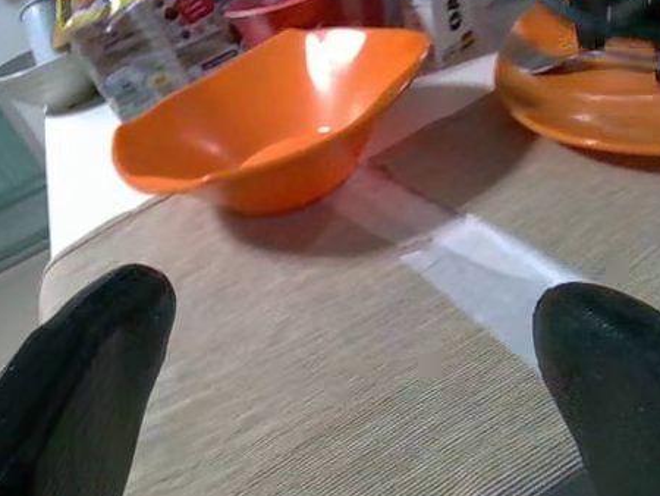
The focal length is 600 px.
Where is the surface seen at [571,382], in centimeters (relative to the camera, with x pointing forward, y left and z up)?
(9.3, -3.7, -2.1)

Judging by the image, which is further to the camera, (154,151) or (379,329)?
(154,151)

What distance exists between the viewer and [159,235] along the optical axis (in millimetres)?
381

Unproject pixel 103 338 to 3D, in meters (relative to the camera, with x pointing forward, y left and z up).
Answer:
(0.076, 0.030, -0.012)

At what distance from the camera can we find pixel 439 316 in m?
0.248

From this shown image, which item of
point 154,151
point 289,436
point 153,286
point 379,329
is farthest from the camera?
point 154,151

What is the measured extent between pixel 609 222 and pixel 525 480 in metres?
0.130

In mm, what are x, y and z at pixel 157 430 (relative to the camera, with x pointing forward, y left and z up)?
(241, 72, -76)

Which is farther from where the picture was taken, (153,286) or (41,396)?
(153,286)

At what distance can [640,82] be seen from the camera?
0.342 metres

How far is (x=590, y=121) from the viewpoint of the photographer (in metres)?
0.313

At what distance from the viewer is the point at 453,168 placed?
1.109ft

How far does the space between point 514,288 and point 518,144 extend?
119mm

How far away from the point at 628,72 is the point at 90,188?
40.0 cm

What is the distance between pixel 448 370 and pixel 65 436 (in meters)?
0.178

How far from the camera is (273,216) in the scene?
356 mm

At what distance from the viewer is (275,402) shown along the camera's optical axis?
0.235 meters

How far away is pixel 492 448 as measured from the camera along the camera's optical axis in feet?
0.633

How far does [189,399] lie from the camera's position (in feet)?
0.820

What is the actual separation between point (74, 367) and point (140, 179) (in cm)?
26.5

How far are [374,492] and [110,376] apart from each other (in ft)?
0.454

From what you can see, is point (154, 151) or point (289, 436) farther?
point (154, 151)

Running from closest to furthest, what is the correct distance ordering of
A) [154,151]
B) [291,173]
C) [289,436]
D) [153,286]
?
[153,286]
[289,436]
[291,173]
[154,151]
